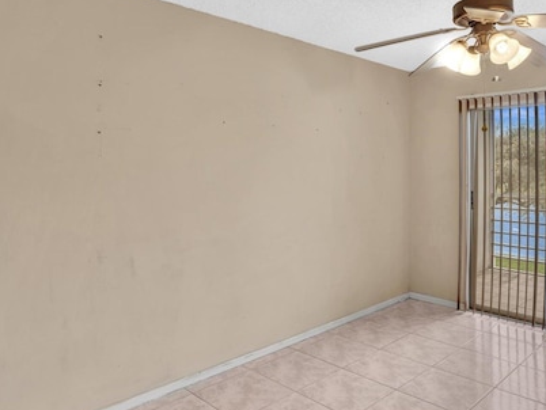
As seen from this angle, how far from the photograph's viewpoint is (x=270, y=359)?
3.36 m

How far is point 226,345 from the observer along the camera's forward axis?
3192mm

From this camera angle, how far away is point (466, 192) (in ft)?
13.4

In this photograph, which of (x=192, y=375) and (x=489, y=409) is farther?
(x=192, y=375)

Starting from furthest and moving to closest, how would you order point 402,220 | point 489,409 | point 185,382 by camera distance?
point 402,220 → point 185,382 → point 489,409

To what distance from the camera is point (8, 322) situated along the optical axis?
2.35 meters

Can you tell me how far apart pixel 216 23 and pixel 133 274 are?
1.73 meters

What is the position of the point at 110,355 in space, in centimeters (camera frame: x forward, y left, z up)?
(268, 91, -85)

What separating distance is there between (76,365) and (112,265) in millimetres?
555

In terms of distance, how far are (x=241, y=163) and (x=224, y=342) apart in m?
1.27

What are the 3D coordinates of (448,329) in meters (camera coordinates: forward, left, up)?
(3.74, -1.56, -1.10)

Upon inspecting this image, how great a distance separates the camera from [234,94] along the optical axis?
10.2 feet

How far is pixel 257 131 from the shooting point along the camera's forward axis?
325cm

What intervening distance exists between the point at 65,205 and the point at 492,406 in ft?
8.83

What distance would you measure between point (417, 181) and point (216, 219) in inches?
95.5

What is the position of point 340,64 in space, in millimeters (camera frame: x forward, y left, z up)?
(3824, -616, 1276)

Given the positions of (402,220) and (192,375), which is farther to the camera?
(402,220)

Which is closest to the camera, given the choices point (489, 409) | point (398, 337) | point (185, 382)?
point (489, 409)

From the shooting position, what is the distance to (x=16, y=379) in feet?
7.85

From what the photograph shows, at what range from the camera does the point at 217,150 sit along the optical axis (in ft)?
9.96

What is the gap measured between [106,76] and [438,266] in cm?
350

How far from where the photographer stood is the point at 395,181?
441cm

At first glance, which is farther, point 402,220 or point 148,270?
point 402,220
